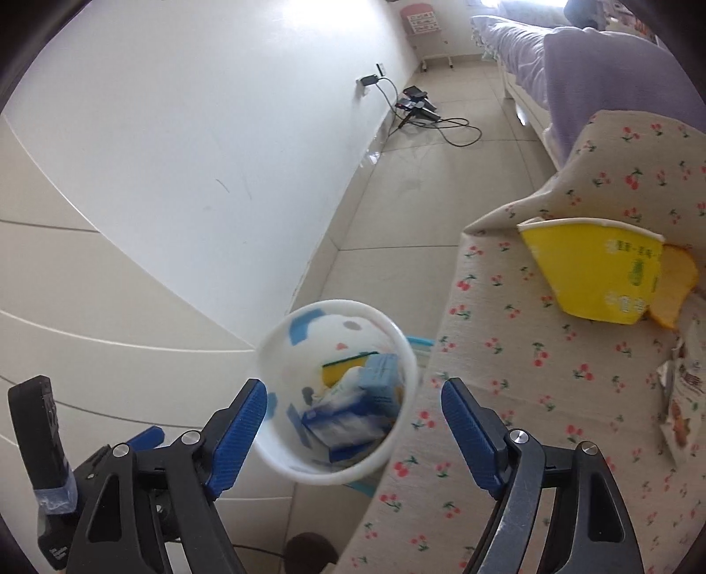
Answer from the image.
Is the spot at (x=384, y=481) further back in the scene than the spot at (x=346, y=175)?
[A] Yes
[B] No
B
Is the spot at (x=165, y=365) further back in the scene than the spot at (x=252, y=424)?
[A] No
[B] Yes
B
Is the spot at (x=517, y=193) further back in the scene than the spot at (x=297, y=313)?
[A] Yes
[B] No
A
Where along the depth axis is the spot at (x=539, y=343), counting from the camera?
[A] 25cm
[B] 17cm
B
